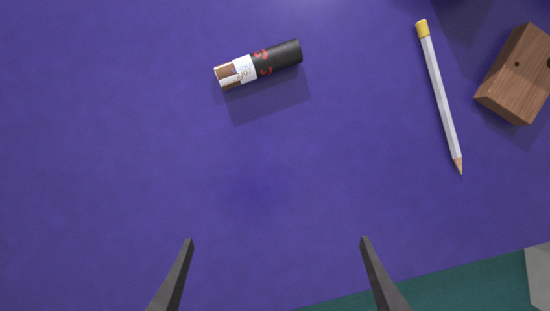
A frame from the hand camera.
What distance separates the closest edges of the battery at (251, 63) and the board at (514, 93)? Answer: 0.152m
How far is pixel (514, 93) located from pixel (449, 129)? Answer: 0.057m
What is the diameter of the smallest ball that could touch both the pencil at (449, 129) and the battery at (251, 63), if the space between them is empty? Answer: 0.098m
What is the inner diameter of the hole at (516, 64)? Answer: 0.004m
